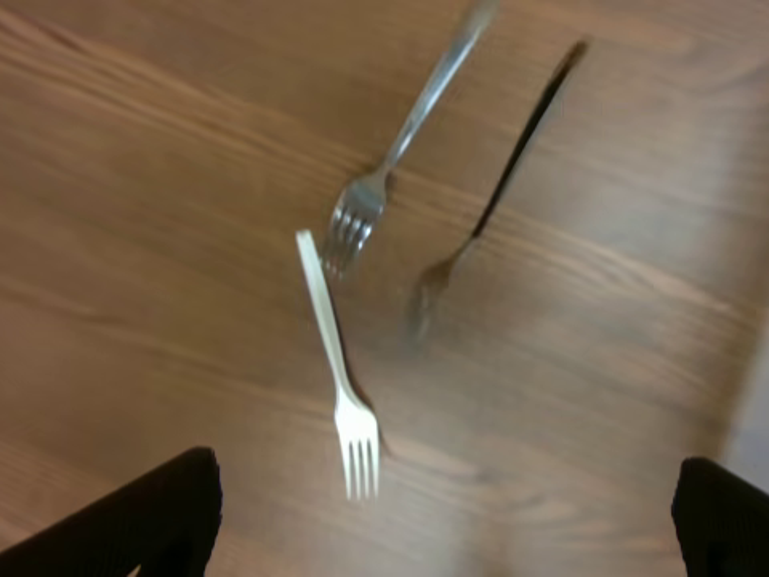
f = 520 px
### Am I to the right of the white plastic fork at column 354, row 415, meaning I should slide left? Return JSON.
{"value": true}

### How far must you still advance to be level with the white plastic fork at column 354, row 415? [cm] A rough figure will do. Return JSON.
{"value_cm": 20}

